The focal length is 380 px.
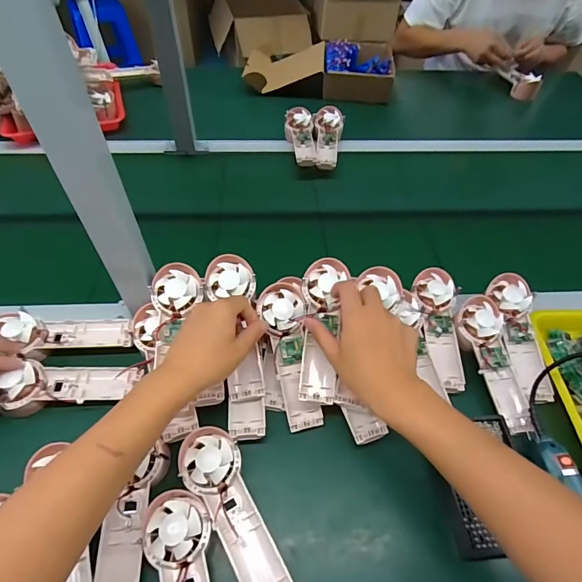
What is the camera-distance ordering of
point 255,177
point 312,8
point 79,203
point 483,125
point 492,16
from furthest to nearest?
1. point 312,8
2. point 483,125
3. point 492,16
4. point 255,177
5. point 79,203

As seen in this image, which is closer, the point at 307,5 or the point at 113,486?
the point at 113,486

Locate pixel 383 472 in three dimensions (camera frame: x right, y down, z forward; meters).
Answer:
(0.104, 0.205, 0.434)

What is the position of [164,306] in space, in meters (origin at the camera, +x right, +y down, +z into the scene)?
(-0.157, 0.019, 0.477)

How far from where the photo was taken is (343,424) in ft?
1.499

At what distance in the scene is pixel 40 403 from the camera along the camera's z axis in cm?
46.6

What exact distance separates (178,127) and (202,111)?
500mm

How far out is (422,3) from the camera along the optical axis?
1091 mm

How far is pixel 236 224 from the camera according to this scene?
702mm

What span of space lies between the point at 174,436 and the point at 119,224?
0.244 m

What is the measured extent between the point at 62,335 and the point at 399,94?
49.23 inches

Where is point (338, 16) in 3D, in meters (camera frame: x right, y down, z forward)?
(0.247, -1.439, 2.018)

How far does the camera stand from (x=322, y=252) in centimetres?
66.6

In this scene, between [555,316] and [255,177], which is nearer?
[555,316]

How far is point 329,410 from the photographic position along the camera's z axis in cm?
46.8

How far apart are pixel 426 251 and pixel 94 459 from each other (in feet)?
1.855

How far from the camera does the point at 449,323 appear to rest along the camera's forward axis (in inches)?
20.93

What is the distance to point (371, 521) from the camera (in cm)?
40.9

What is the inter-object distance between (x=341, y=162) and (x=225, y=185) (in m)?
0.239

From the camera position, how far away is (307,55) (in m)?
0.997

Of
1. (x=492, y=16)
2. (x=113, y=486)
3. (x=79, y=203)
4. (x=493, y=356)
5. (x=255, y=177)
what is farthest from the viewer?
(x=492, y=16)

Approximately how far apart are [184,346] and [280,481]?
0.191m

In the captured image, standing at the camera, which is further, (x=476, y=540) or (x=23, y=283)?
(x=23, y=283)
